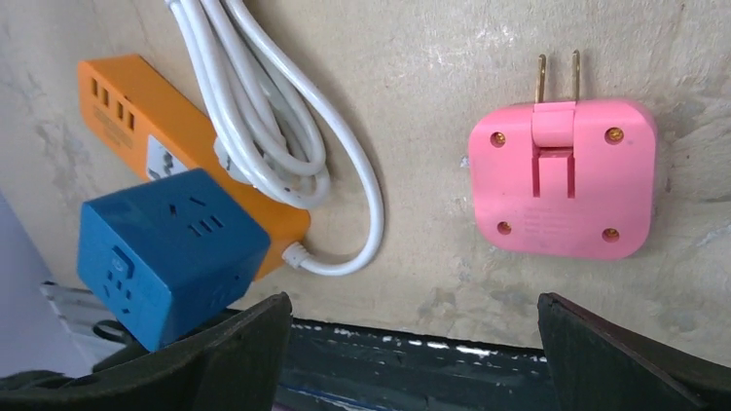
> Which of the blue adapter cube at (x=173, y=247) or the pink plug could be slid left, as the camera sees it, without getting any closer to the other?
the blue adapter cube
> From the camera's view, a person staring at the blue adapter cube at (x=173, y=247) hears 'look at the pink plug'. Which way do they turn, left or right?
right
